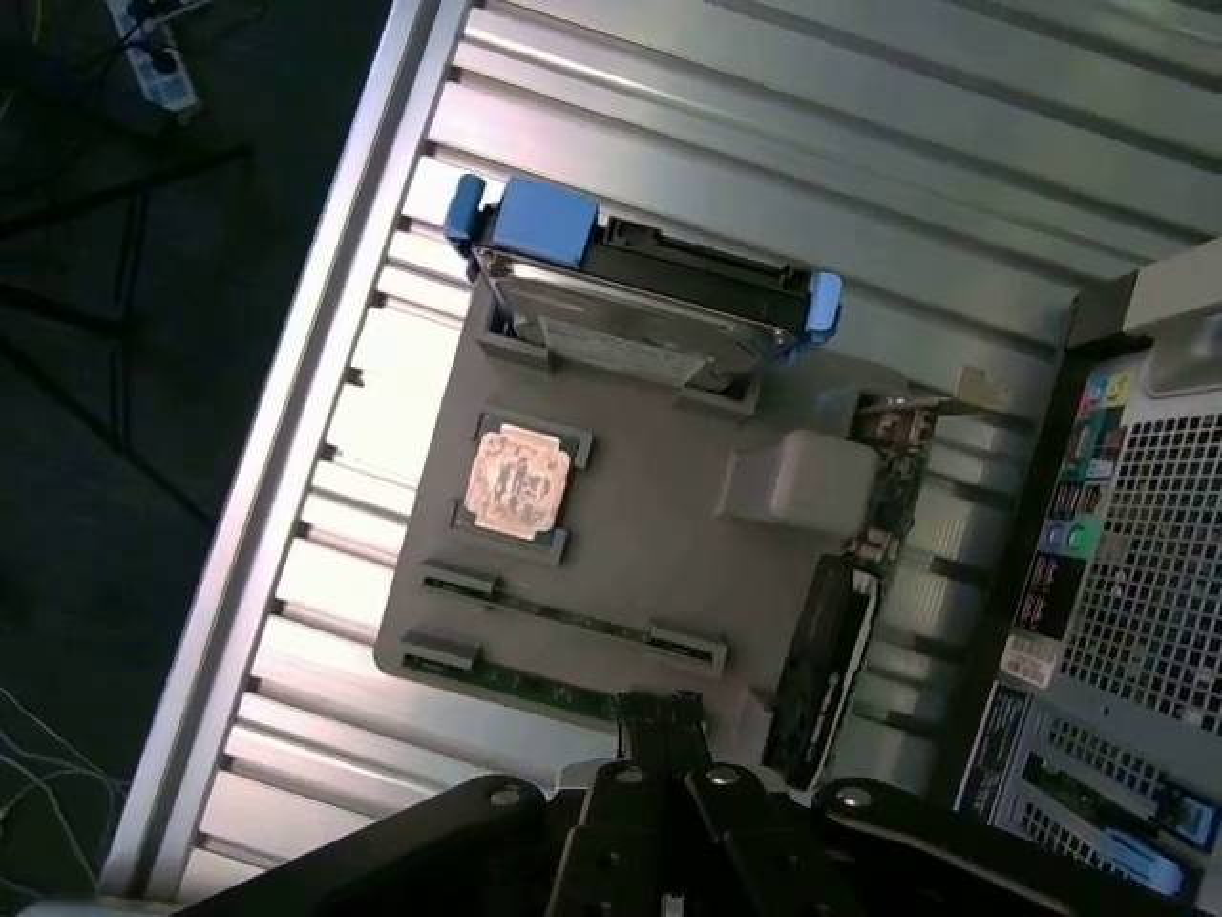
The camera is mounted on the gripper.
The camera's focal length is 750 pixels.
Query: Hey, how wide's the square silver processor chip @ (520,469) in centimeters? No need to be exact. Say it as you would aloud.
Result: four centimetres
